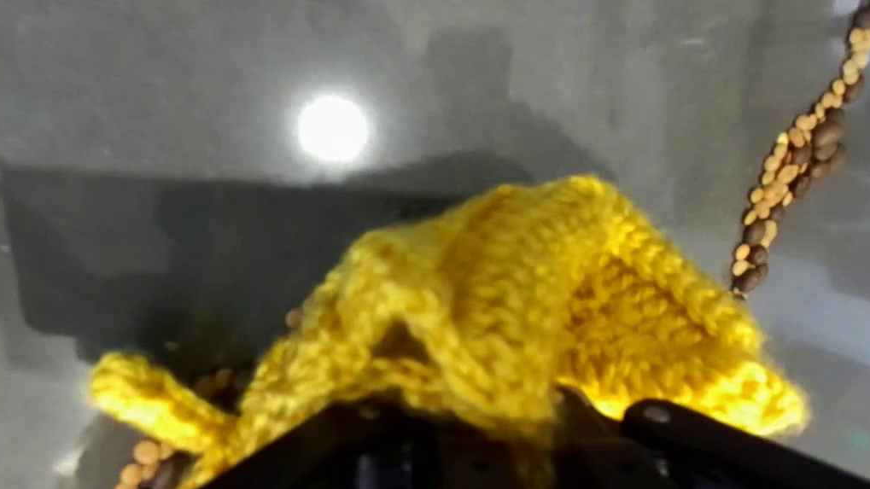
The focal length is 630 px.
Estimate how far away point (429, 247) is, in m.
0.134
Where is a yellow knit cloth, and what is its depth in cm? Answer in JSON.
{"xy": [528, 293], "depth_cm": 12.6}
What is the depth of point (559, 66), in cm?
17.0
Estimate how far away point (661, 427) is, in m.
0.117
